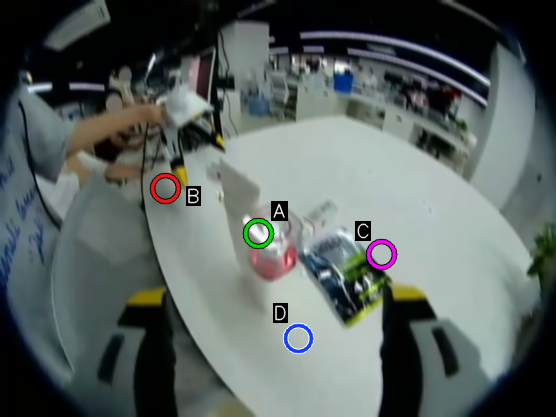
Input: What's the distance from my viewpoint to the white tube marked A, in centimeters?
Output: approximately 13.3 cm
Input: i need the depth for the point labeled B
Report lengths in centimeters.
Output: approximately 43.7 cm
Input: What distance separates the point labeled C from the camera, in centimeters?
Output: approximately 29.3 cm
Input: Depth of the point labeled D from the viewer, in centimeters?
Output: approximately 19.6 cm
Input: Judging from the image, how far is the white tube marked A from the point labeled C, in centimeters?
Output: approximately 27.3 cm
